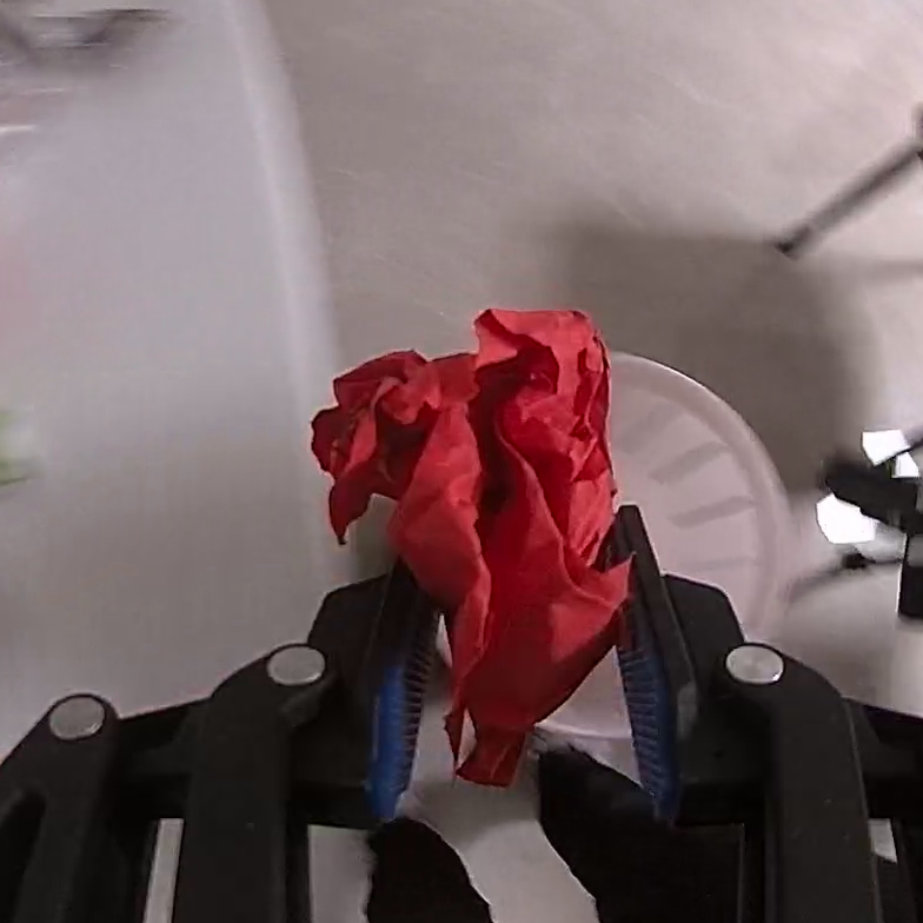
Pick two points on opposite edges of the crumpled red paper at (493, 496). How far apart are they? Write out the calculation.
Actual size: about 5.4 cm
Opposite edges: (435, 358), (576, 691)
Apparent size = sqrt((576 - 435)^2 + (691 - 358)^2) = 362 px
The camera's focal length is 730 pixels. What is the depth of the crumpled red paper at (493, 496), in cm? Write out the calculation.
Depth = focal length * actual size / apparent size = 730 * 5.4 / 362 = 10.9 cm
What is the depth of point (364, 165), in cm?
109.4
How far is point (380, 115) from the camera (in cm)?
112.9
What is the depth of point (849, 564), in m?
1.069
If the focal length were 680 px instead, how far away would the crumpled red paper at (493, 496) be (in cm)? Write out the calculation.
Depth = focal length * actual size / apparent size = 680 * 5.4 / 362 = 10.1 cm
